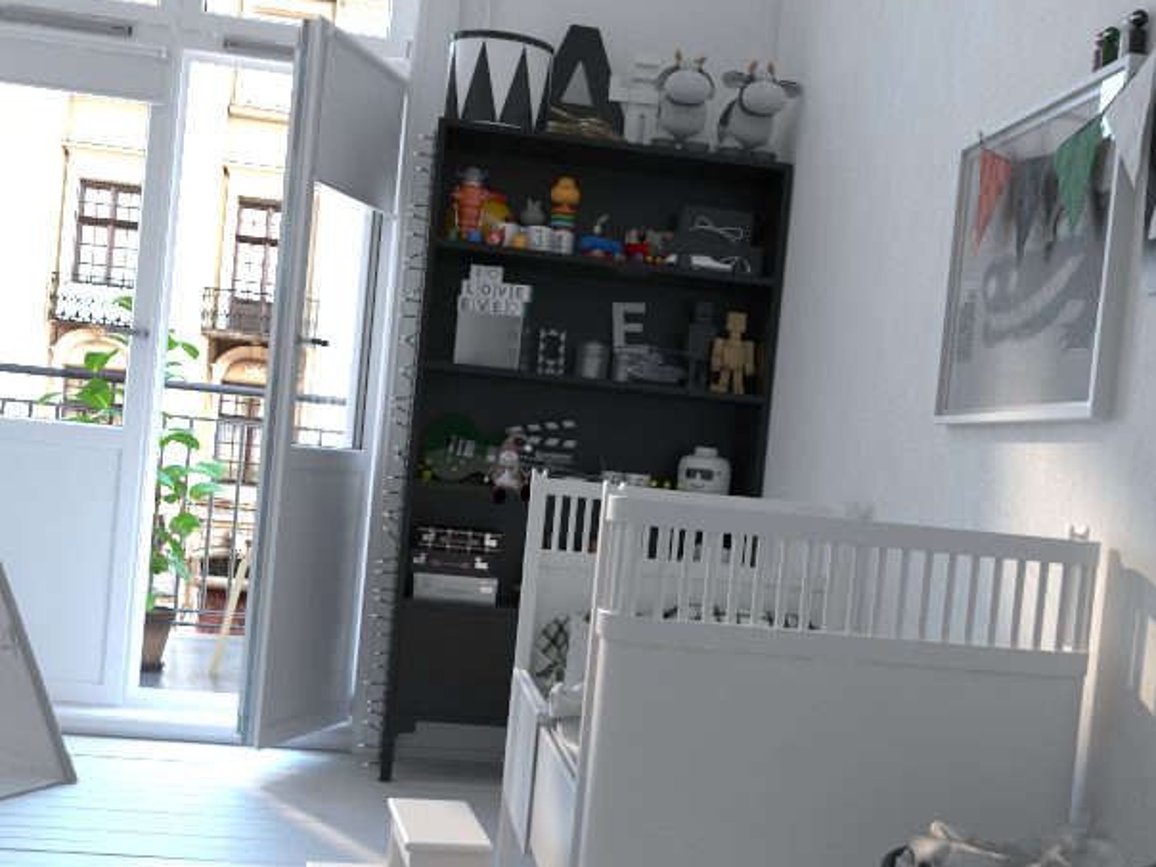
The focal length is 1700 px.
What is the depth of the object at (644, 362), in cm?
451.1
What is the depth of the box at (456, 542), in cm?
448.5
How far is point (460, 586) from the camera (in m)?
4.457
